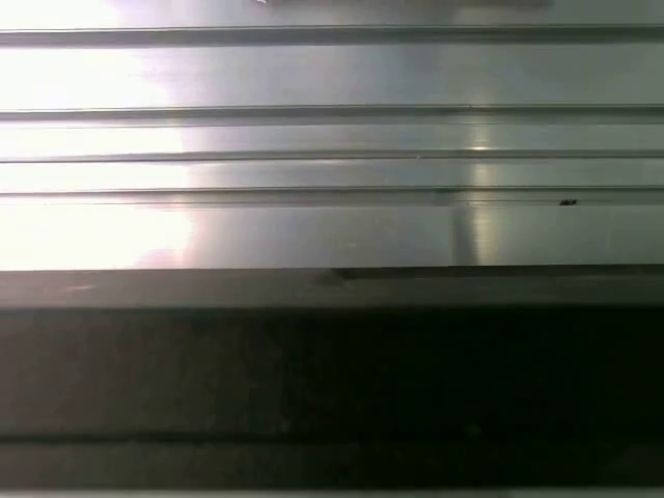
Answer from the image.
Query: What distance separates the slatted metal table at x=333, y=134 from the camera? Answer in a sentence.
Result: The camera is 207 millimetres from the slatted metal table at x=333, y=134.
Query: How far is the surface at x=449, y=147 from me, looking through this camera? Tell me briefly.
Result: About 208 millimetres from the camera.
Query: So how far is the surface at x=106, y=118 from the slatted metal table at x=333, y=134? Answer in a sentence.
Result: That's roughly 114 millimetres.
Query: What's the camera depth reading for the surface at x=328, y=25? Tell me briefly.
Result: 201 millimetres from the camera.
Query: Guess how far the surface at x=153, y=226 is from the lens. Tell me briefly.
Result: Estimated at 216 millimetres.
